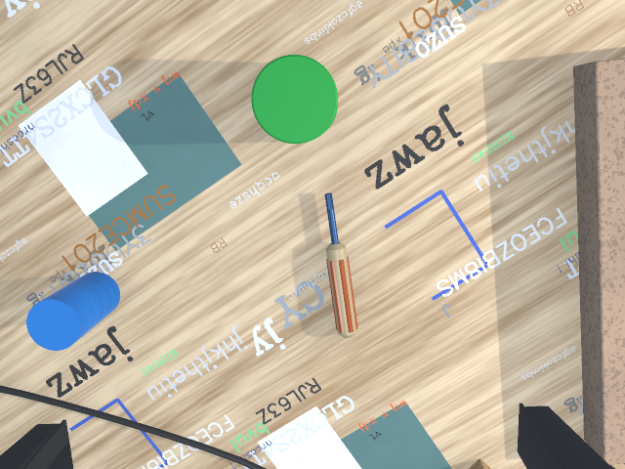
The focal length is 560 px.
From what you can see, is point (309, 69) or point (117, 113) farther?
point (117, 113)

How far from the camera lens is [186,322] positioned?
382 mm

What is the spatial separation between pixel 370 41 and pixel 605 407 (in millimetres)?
273

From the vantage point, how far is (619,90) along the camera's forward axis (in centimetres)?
30.9

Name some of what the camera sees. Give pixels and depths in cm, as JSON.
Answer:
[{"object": "screwdriver", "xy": [340, 278], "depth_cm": 35.7}, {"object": "cylinder", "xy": [294, 99], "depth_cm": 30.3}]

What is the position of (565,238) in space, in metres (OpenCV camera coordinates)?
(0.166, 0.003, 0.359)

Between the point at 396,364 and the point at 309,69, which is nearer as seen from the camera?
the point at 309,69

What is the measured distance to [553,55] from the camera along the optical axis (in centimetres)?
33.7

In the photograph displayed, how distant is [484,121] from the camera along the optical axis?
0.347 meters

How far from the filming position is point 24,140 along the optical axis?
36.2 cm

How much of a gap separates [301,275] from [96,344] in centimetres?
15.1

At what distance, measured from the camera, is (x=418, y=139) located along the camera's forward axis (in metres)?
0.351

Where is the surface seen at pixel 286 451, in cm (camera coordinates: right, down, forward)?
(-1.8, 15.5, 39.8)

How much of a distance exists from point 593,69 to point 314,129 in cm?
16.2

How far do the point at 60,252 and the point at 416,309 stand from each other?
0.794ft

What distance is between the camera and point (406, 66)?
34.3 centimetres

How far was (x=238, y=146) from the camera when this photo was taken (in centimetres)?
35.7
